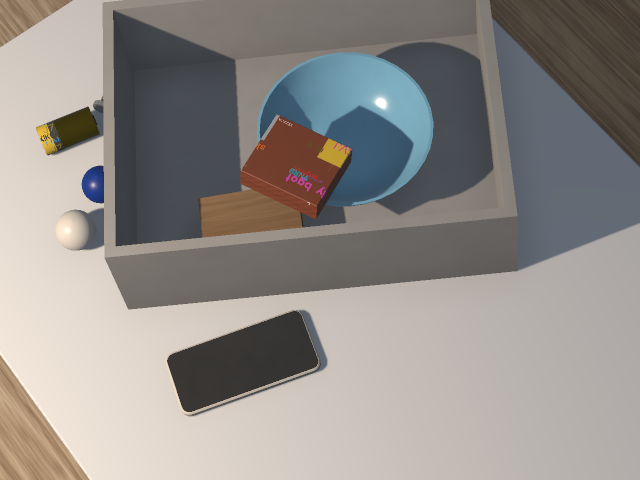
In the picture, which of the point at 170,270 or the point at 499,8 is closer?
the point at 170,270

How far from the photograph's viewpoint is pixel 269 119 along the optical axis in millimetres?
1822

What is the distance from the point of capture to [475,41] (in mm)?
1913

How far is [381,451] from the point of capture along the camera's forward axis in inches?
67.43

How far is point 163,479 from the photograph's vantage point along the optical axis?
1721 millimetres

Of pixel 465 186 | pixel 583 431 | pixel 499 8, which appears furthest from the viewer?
pixel 499 8

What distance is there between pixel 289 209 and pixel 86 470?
0.332 metres

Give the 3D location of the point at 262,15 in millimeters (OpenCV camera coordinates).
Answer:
(-61, -237, 1861)

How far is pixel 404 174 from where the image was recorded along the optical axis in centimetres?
179.7

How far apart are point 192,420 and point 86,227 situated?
0.769 ft

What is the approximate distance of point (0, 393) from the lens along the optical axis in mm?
2510

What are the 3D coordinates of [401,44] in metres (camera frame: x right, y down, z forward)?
(0.089, -0.213, 1.921)

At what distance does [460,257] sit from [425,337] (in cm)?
8.8

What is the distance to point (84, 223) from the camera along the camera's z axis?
1816mm

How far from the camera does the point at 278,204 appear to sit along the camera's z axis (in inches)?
70.83

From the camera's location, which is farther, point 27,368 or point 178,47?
point 178,47

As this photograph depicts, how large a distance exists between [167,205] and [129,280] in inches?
5.31
